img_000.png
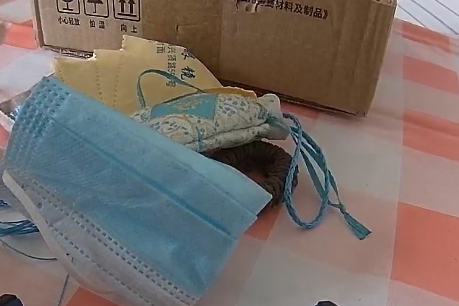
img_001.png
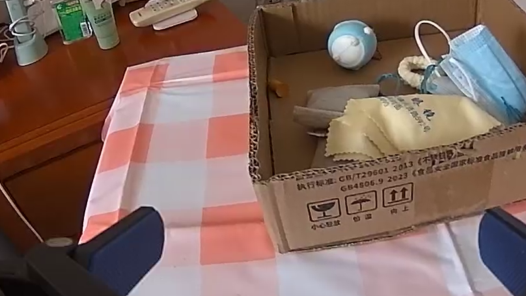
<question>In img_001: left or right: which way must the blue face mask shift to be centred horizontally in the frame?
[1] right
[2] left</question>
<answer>2</answer>
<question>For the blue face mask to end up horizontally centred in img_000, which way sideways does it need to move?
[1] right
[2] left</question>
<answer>1</answer>
